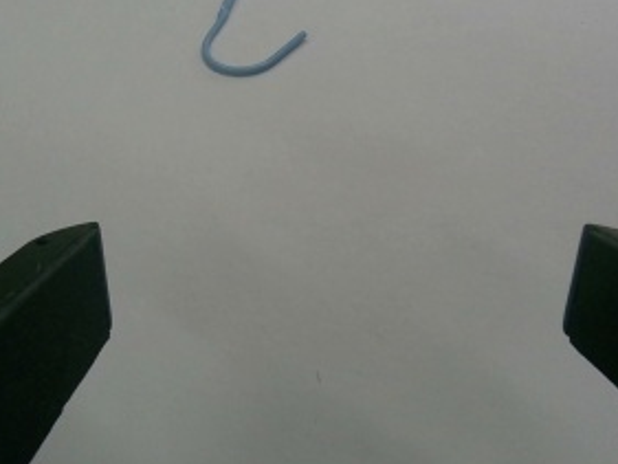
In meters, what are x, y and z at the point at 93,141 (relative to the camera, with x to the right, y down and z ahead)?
(-0.113, -0.047, 0.243)

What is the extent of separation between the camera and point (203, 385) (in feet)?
0.59

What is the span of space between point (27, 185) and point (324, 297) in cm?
15.8

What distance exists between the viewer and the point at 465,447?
0.554 feet

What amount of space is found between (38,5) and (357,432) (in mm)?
323

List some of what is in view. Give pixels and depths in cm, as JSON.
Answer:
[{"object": "hook", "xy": [238, 71], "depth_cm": 26.4}]

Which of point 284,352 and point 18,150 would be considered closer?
point 284,352

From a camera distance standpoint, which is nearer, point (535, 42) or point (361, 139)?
point (361, 139)

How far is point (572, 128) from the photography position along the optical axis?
24.0 cm

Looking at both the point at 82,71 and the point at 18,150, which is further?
the point at 82,71

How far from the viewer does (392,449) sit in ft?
0.56

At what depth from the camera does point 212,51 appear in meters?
0.28

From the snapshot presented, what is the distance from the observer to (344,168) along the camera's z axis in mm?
231

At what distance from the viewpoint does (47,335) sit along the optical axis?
70 mm

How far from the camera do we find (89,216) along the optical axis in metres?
0.22

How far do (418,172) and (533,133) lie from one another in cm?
6.3

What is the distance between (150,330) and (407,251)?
0.369ft

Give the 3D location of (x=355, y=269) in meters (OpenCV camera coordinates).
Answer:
(0.019, 0.016, 0.204)
